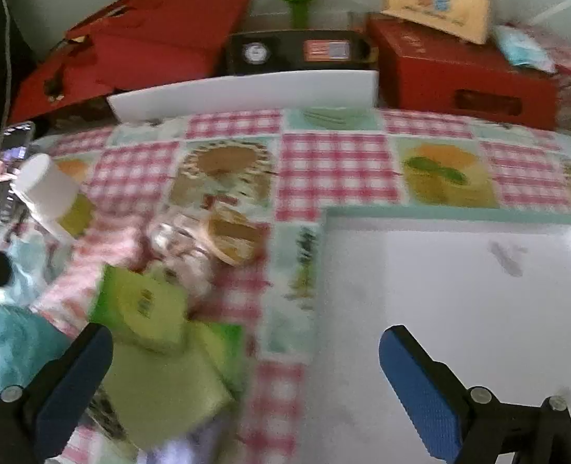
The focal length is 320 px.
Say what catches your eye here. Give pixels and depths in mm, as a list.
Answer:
- white tray (467, 312): 224 mm
- green cloth (159, 391): 182 mm

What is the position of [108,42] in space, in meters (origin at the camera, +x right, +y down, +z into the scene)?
(-0.248, -0.282, 0.356)

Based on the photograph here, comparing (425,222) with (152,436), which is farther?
(425,222)

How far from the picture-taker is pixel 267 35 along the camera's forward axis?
1.180 ft

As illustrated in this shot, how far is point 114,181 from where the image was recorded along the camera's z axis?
1.138 ft

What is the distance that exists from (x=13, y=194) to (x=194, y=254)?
330mm

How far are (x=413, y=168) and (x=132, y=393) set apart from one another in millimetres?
324

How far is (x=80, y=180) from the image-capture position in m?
0.354

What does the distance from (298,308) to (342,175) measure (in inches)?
5.74

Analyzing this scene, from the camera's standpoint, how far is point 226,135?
0.366 meters

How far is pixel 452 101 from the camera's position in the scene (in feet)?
1.370

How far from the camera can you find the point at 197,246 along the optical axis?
25.7 cm

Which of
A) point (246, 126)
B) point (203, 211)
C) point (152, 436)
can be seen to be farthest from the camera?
point (246, 126)

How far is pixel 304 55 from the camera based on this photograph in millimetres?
379

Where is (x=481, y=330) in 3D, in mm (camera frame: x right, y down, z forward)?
(159, 76, 213)

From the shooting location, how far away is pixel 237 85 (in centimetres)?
40.4

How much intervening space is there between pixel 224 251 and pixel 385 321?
13.6 cm

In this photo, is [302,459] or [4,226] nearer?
[302,459]
